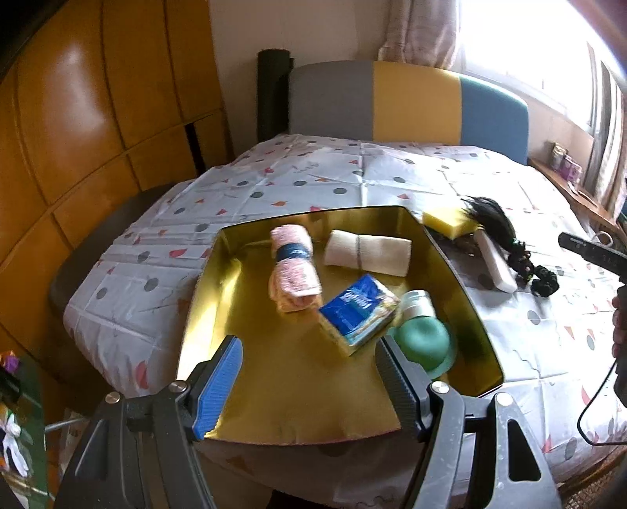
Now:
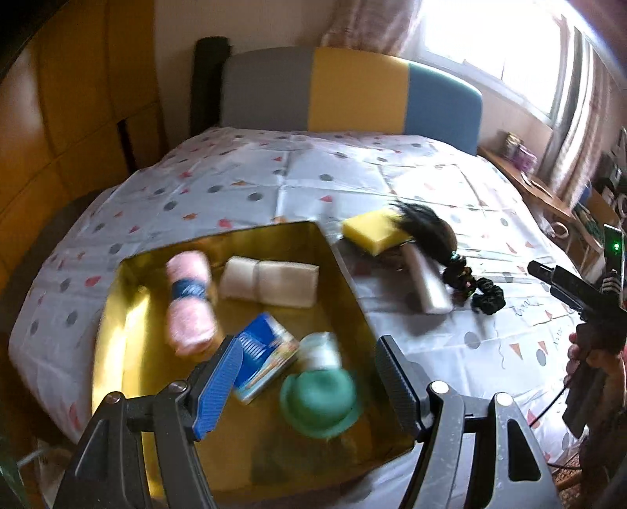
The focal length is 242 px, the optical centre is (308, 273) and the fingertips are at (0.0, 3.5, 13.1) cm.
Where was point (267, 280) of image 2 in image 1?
[367, 250]
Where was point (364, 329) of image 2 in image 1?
[456, 288]
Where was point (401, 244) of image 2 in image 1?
[472, 231]
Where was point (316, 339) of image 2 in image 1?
[416, 294]
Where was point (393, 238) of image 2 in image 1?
[466, 225]
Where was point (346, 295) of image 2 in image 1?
[436, 265]
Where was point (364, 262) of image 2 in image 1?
[443, 246]
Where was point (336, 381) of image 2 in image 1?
[435, 329]
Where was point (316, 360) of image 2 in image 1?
[418, 310]
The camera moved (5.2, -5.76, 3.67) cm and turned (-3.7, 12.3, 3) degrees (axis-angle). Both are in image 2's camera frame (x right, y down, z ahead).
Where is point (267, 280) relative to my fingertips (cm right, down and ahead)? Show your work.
Same point in image 1: (367, 250)
Lens distortion: small
Without the rotation = (367, 250) rotated by (3.7, -12.3, -3) degrees = (313, 233)
Shift in y = 233 - 280 = -47 px
Pixels from centre = 233 - 273 = -40 px
Depth = (focal length × move down - pixels from centre × move ahead) / shift = (242 × (-5.76) - (-40) × 3.67) / (-47) = (-1393.92 - (-146.8)) / (-47) = -1247.12 / (-47) = 26.5 cm
Right of the camera = (x - centre x) × depth / focal length = (267 - 308) × 26.5 / 242 = -4.5 cm
Down from the camera = (y - centre y) × depth / focal length = (280 - 273) × 26.5 / 242 = 0.8 cm
Offset = (right, down, depth) - fingertips = (-4.5, 0.8, 26.5) - (0.0, 3.5, 13.1) = (-4.5, -2.7, 13.4) cm
Would the fingertips close on that exact spot? no
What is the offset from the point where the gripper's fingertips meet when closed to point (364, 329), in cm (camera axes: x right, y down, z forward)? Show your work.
Same point in image 1: (456, 288)
Lens distortion: large, but it mostly cancels out here
Without the rotation = (456, 288) rotated by (3.7, -12.3, -3) degrees = (392, 266)
Shift in y = 266 - 329 = -63 px
Pixels from centre = 266 - 273 = -7 px
Depth = (focal length × move down - pixels from centre × move ahead) / shift = (242 × (-5.76) - (-7) × 3.67) / (-63) = (-1393.92 - (-25.69)) / (-63) = -1368.23 / (-63) = 21.7 cm
Right of the camera ≈ 5.2 cm
Down from the camera ≈ 5.3 cm
Offset = (right, down, depth) - fingertips = (5.2, 5.3, 21.7) - (0.0, 3.5, 13.1) = (5.2, 1.8, 8.6) cm
Would the fingertips close on that exact spot? no
